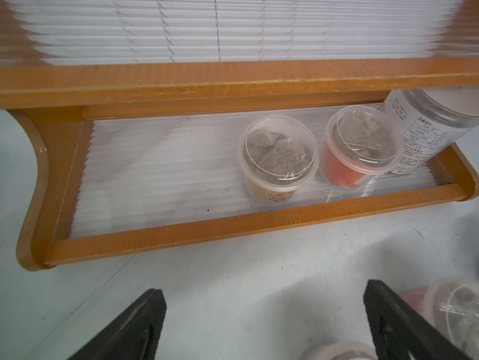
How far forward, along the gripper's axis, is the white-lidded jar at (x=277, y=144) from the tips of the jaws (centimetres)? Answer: 12.7
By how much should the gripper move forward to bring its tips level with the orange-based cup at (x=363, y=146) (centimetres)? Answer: 13.0
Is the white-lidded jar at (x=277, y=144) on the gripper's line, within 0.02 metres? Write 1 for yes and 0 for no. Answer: 0
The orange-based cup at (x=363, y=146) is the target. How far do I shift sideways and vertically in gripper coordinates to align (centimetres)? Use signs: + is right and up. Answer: [+11.3, +2.5]
